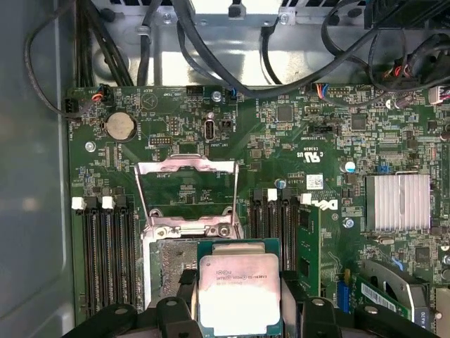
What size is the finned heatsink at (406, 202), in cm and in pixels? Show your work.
Physical span ≈ 4.8 cm
Endpoints: (367, 203), (429, 202)
Apparent span = √((429 − 367)² + (203 − 202)²) = 62 px
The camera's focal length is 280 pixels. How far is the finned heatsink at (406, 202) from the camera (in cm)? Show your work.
Distance = focal length × physical span ÷ apparent span = 280 × 4.8 ÷ 62 = 21.7 cm
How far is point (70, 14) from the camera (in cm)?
21.1
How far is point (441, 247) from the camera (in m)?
0.221
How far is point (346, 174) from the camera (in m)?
0.215
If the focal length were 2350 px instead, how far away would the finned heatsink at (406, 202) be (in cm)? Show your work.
Distance = focal length × physical span ÷ apparent span = 2350 × 4.8 ÷ 62 = 181.9 cm
